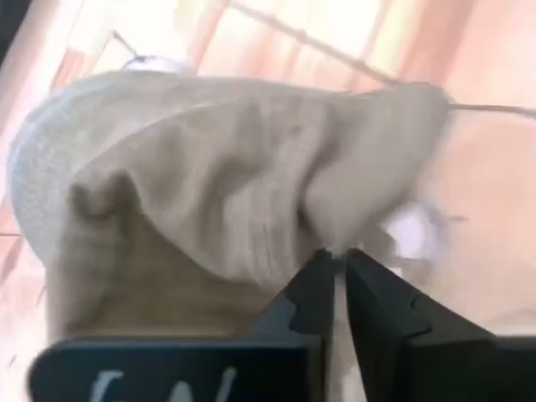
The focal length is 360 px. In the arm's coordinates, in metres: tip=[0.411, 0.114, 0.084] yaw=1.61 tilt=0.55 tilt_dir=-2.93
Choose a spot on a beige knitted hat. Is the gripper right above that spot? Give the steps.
Beige knitted hat: pixel (228, 190)
Spot straight below the gripper: (345, 271)
Error right in the image ≈ -0.043 m
Error up in the image ≈ 0.031 m
Image right, in the arm's axes = (cos(yaw), sin(yaw)) = (cos(1.61), sin(1.61)) = (-0.039, 0.999)
Image up, in the arm's axes = (-sin(yaw), cos(yaw)) = (-0.999, -0.039)
Move = error right × image right + error up × image up = -0.043 × (-0.039, 0.999) + 0.031 × (-0.999, -0.039) = (-0.029, -0.044) m
Target = tip + move = (0.411, 0.114) + (-0.029, -0.044) = (0.382, 0.070) m
Length of the move = √((-0.029)² + (-0.044)²) = 0.053 m
Lined up (within 0.02 m)? 0.053 ≥ 0.02, so no
